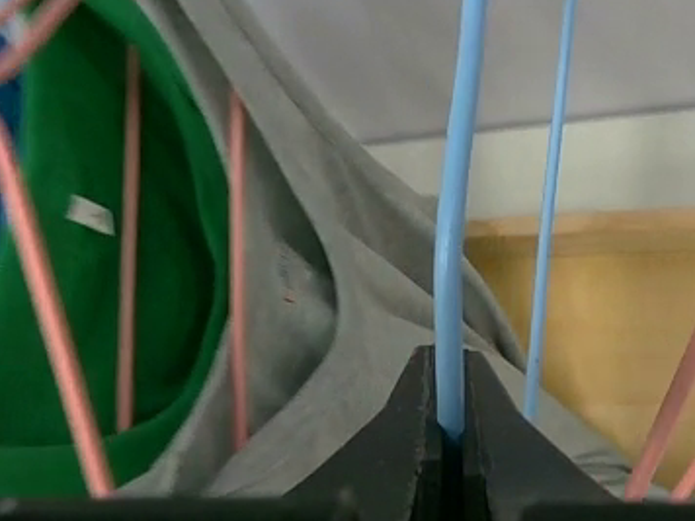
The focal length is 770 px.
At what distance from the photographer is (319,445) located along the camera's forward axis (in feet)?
0.97

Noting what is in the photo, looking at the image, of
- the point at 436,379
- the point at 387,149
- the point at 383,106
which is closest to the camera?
the point at 436,379

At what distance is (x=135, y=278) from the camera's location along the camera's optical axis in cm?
32.7

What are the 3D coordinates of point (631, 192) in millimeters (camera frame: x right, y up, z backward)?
(240, 58, -620)

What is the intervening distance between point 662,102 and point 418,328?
37.6 cm

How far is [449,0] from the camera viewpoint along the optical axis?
1.802ft

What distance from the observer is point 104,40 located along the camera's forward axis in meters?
0.36

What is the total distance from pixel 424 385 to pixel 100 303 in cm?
21.1

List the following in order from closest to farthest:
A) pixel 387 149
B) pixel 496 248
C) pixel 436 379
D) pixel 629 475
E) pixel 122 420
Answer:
pixel 436 379 → pixel 122 420 → pixel 629 475 → pixel 496 248 → pixel 387 149

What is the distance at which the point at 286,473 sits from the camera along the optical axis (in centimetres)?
27.0

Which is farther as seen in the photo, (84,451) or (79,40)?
(79,40)

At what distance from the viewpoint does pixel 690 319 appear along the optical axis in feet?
1.81

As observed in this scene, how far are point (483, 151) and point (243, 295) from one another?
0.45 metres

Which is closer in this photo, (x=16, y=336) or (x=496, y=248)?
(x=16, y=336)

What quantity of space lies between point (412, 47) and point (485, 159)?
0.452ft

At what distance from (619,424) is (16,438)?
0.43 m

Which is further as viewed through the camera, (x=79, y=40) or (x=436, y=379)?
(x=79, y=40)

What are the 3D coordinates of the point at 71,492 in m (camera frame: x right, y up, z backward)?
(-0.079, -0.067, -0.233)

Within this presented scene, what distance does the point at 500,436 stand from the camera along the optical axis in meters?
0.10

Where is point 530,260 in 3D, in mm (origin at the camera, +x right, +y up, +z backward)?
(153, 0, -628)

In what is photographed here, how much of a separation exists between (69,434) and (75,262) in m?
0.07

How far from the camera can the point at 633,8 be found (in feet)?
1.72

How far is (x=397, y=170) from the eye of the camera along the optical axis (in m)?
0.74
